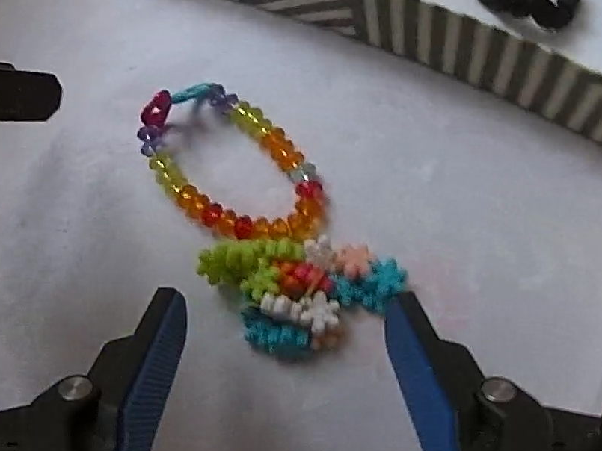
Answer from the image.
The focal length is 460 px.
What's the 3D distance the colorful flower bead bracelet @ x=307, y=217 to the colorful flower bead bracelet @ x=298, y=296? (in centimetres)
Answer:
3.0
